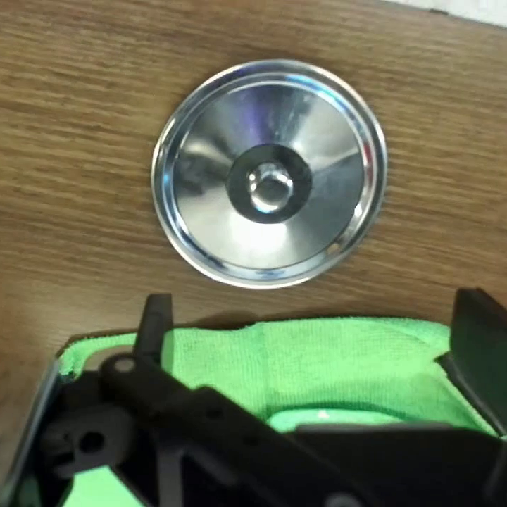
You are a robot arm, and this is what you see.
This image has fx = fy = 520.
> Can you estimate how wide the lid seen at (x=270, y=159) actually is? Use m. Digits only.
0.098
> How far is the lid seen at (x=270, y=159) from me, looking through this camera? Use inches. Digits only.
8.5
